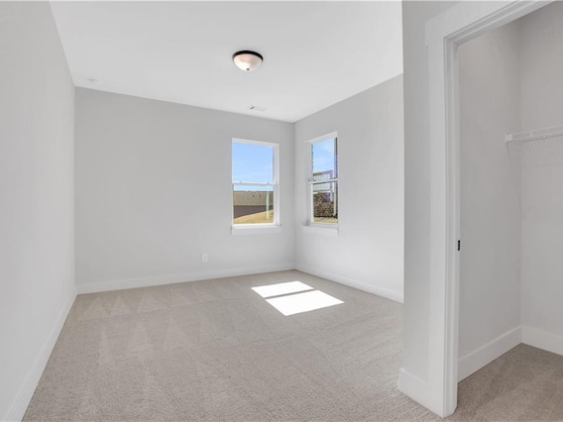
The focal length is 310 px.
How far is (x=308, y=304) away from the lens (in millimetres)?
3452

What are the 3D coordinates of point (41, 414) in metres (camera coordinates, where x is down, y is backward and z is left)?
(1.10, -1.69, 1.29)

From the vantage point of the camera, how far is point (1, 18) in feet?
5.04

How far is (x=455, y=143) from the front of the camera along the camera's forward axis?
160 cm

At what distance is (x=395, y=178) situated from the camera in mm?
3606

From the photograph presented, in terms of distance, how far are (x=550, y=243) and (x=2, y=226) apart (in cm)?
354

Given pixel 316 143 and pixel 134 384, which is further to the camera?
pixel 316 143

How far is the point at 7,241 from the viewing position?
156 centimetres

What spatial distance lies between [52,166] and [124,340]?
5.10ft

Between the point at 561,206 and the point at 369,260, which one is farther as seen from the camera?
the point at 369,260

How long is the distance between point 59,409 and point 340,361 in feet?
5.61

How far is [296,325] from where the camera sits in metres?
2.86

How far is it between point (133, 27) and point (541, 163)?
11.5ft

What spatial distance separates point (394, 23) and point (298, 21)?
80cm

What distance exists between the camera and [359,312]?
3.18 m

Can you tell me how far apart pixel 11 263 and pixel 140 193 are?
2850mm

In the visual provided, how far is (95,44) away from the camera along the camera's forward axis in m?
2.91

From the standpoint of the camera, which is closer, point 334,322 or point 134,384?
point 134,384

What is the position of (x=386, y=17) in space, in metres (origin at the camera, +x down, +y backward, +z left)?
(-1.57, -2.45, -0.85)

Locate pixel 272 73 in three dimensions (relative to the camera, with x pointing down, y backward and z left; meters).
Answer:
(-1.56, -3.48, 0.10)

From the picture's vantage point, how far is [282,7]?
7.69ft

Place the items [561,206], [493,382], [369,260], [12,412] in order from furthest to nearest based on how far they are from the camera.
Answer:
[369,260]
[561,206]
[493,382]
[12,412]

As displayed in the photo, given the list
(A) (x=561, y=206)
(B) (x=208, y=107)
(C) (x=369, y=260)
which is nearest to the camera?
(A) (x=561, y=206)
